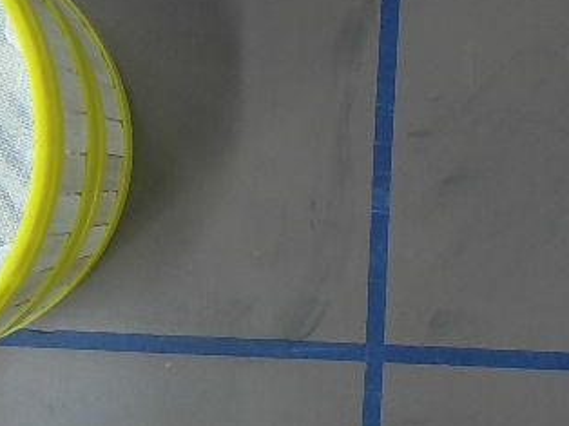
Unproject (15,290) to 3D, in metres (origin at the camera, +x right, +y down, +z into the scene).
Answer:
(-0.108, 0.031, 0.346)

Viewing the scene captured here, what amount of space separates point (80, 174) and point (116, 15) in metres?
0.120

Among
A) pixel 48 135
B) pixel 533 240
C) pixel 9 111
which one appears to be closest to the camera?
pixel 48 135

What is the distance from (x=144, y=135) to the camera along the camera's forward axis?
0.456 m

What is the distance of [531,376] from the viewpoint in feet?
1.459

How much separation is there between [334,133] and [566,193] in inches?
5.08

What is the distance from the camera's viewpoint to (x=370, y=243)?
449 mm

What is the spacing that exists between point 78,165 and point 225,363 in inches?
5.70

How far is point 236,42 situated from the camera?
451 millimetres

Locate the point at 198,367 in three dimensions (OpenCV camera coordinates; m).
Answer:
(-0.046, 0.083, 0.457)

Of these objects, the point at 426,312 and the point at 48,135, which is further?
the point at 426,312

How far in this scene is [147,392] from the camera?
46.0 centimetres

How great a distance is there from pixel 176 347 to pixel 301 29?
183 mm

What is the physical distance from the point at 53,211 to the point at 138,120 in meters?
0.123

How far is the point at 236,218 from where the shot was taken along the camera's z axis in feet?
1.489

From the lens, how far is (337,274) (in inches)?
17.75

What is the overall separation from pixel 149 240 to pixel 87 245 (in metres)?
0.046

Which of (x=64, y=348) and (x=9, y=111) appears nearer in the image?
(x=9, y=111)

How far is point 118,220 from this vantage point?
0.455m

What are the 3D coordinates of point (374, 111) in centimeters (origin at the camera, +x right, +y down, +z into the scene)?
(4.8, -5.4, 44.7)

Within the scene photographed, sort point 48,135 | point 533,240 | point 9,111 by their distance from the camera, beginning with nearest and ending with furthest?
point 48,135
point 9,111
point 533,240

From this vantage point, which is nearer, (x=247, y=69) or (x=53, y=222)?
(x=53, y=222)

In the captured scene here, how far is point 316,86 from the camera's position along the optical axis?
0.449 m
